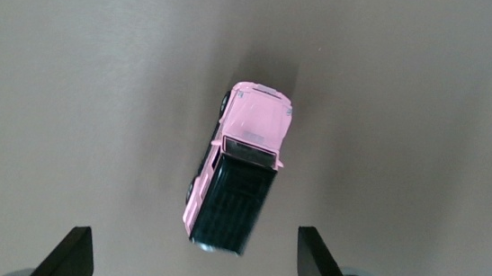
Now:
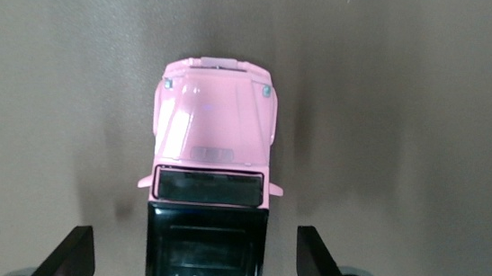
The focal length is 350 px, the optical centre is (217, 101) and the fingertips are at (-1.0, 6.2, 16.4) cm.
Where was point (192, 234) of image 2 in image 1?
[236, 174]
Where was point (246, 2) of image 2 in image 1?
[285, 57]
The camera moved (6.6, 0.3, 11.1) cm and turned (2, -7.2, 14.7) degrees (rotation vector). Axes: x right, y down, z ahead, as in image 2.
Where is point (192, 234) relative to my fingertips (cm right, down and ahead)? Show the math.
In image 1: (236, 174)
Lens distortion: small
Corrected for the turn = (236, 174) rotated by (-2, 7.2, -14.7) degrees = (301, 175)
Shift in x = 301 - 192 = 109 px
Pixels from centre = 301 - 217 = 84 px
Depth = (focal length * move right - pixels from centre * move ahead) / shift = (350 * 6.6 - 84 * 11.1) / 109 = (2310 - 932.4) / 109 = 1377.6 / 109 = 12.6 cm
Right of the camera = (x - centre x) * depth / focal length = (192 - 217) * 12.6 / 350 = -0.9 cm
Down from the camera = (y - centre y) * depth / focal length = (234 - 101) * 12.6 / 350 = 4.8 cm
From the fingertips = (right, down, depth) - fingertips = (-0.9, 4.8, 12.6) - (-1.0, 6.2, 16.4) = (0.1, -1.4, -3.8) cm
Would closing now pinch that exact spot? maybe
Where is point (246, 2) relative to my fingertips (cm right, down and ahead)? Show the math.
In image 1: (285, 57)
Lens distortion: small
Corrected for the turn = (285, 57) rotated by (-2, 7.2, -14.7) degrees = (319, 46)
Shift in x = 319 - 246 = 73 px
Pixels from centre = 319 - 217 = 102 px
Depth = (focal length * move right - pixels from centre * move ahead) / shift = (350 * 6.6 - 102 * 11.1) / 73 = (2310 - 1132.2) / 73 = 1177.8 / 73 = 16.1 cm
Right of the camera = (x - centre x) * depth / focal length = (246 - 217) * 16.1 / 350 = 1.3 cm
Down from the camera = (y - centre y) * depth / focal length = (2 - 101) * 16.1 / 350 = -4.6 cm
From the fingertips = (right, down, depth) - fingertips = (1.3, -4.6, 16.1) - (-1.0, 6.2, 16.4) = (2.3, -10.8, -0.3) cm
Would closing now pinch that exact spot? no
